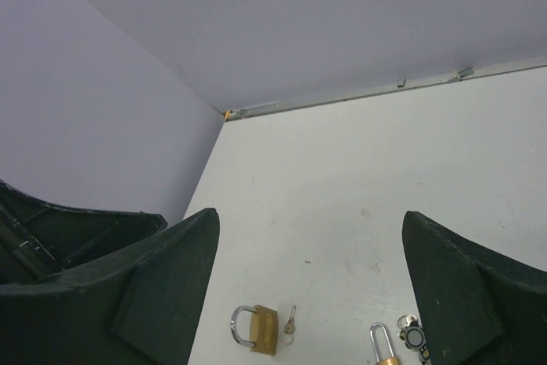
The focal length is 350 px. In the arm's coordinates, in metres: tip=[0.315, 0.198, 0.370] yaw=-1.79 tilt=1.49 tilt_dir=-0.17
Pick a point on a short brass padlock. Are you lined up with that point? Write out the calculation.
Short brass padlock: pixel (255, 328)
Where the gripper would land if lowered vertically: (468, 339)
Offset right in the picture ≈ -0.293 m
Offset up in the picture ≈ 0.033 m
Picture right, in the arm's axes = (cos(yaw), sin(yaw)) = (cos(-1.79), sin(-1.79)) = (-0.217, -0.976)
Picture up, in the arm's axes = (-sin(yaw), cos(yaw)) = (0.976, -0.217)
Move = offset right × picture right + offset up × picture up = -0.293 × (-0.217, -0.976) + 0.033 × (0.976, -0.217) = (0.096, 0.279) m
Target = tip + move = (0.315, 0.198) + (0.096, 0.279) = (0.411, 0.477) m
Length of the move = √(0.096² + 0.279²) = 0.295 m
Lined up (within 0.02 m)? 0.295 ≥ 0.02, so no
